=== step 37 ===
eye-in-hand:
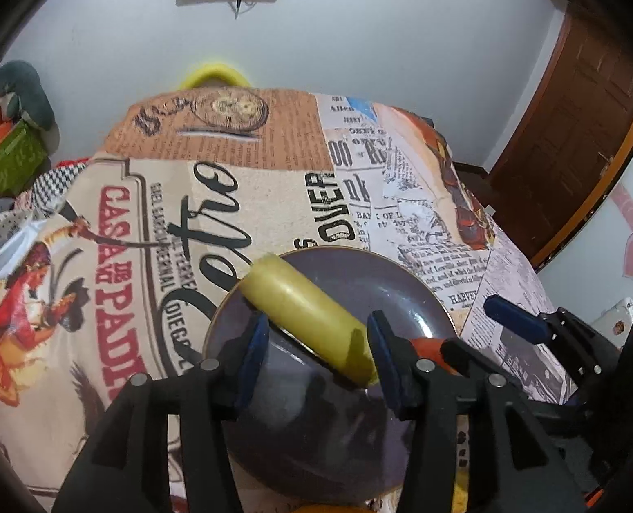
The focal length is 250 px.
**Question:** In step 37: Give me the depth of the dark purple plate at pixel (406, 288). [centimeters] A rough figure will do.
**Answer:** 20 cm

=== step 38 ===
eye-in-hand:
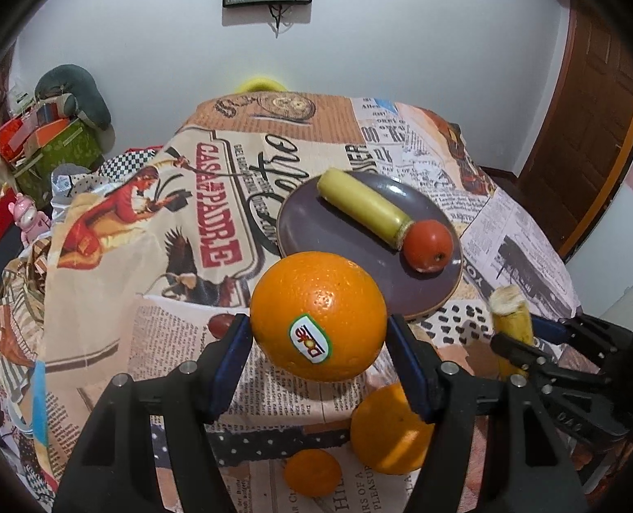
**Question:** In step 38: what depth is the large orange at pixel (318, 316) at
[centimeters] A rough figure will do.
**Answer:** 9 cm

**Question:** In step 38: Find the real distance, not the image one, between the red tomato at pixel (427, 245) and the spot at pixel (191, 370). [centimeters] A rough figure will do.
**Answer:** 20 cm

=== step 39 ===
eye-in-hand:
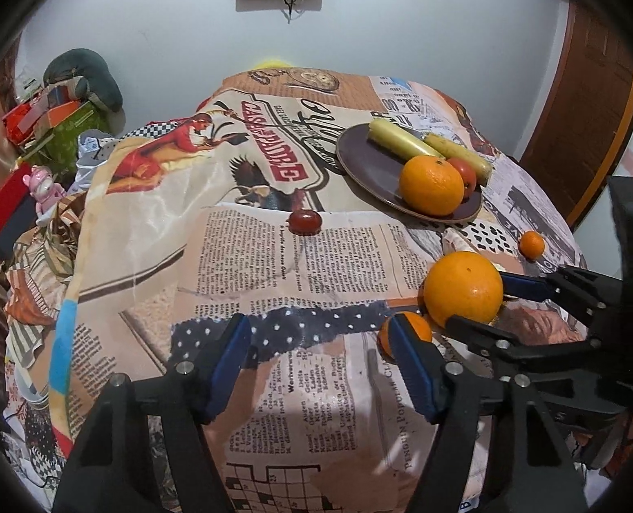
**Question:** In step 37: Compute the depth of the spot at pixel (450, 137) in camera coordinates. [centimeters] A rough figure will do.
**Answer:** 145 cm

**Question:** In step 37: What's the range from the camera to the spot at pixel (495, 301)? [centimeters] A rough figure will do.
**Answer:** 14 cm

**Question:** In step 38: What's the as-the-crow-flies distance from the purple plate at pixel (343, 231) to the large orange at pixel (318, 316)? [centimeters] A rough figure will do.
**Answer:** 17 cm

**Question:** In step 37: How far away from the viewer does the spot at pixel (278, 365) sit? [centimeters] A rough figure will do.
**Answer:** 16 cm

